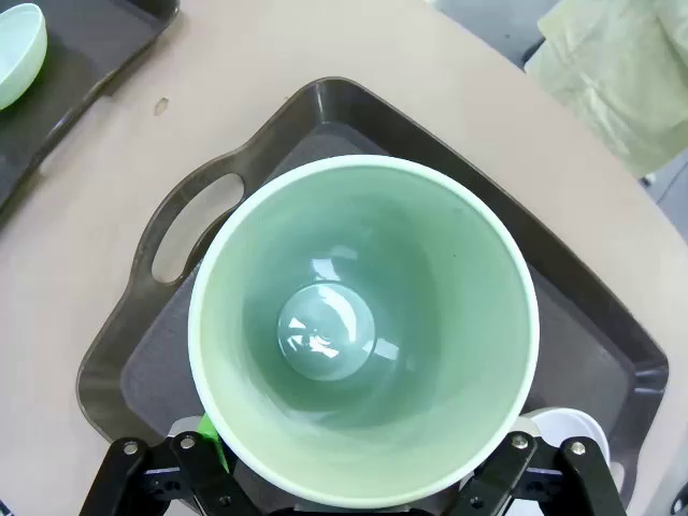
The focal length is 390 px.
deeper of the surface at x=533, y=221 and the surface at x=511, y=439:
the surface at x=533, y=221
deeper of the surface at x=42, y=479 and the surface at x=409, y=367:
the surface at x=42, y=479
deeper of the surface at x=664, y=428 and the surface at x=18, y=306:
the surface at x=664, y=428
the surface at x=399, y=115 distance from lens:
24.9 cm
Distance (the surface at x=18, y=306, the surface at x=533, y=221):
38.5 cm
